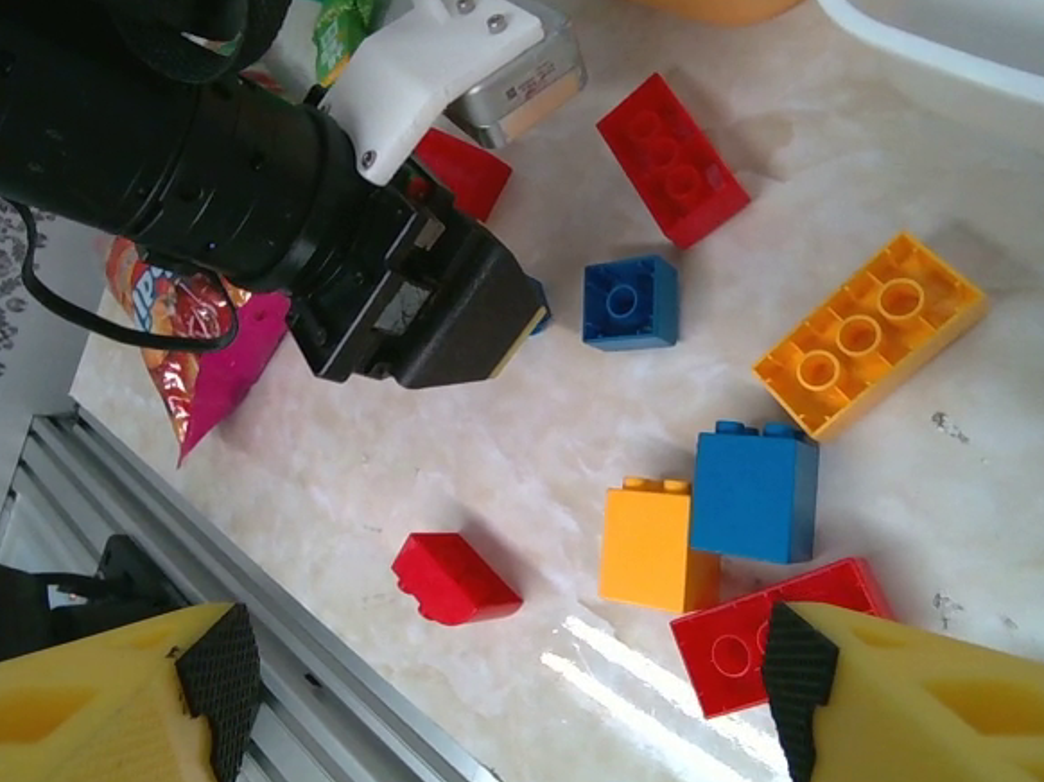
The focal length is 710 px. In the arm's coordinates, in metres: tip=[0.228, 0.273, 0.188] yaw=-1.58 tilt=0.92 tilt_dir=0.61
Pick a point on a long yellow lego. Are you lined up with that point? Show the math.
Long yellow lego: pixel (867, 332)
Going straight down, the gripper lands at: (818, 590)
Offset right in the image ~ 0.022 m
Offset up in the image ~ 0.079 m
Image right, in the arm's axes = (cos(yaw), sin(yaw)) = (cos(-1.58), sin(-1.58)) = (-0.009, -1.000)
Image up, in the arm's axes = (-sin(yaw), cos(yaw)) = (1.000, -0.009)
Move = offset right * image right + offset up * image up = 0.022 * (-0.009, -1.000) + 0.079 * (1.000, -0.009) = (0.079, -0.023) m
Target = tip + move = (0.228, 0.273) + (0.079, -0.023) = (0.307, 0.250) m
Distance to move = sqrt(0.079**2 + (-0.023)**2) = 0.082 m
Lined up (within 0.02 m)? 0.082 >= 0.02, so no
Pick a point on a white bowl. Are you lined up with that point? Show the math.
White bowl: pixel (939, 6)
Going straight down, the gripper lands at: (818, 590)
Offset right in the image ~ 0.057 m
Offset up in the image ~ 0.193 m
Image right, in the arm's axes = (cos(yaw), sin(yaw)) = (cos(-1.58), sin(-1.58)) = (-0.009, -1.000)
Image up, in the arm's axes = (-sin(yaw), cos(yaw)) = (1.000, -0.009)
Move = offset right * image right + offset up * image up = 0.057 * (-0.009, -1.000) + 0.193 * (1.000, -0.009) = (0.192, -0.059) m
Target = tip + move = (0.228, 0.273) + (0.192, -0.059) = (0.420, 0.214) m
Distance to move = sqrt(0.192**2 + (-0.059)**2) = 0.201 m
Lined up (within 0.02 m)? 0.201 >= 0.02, so no
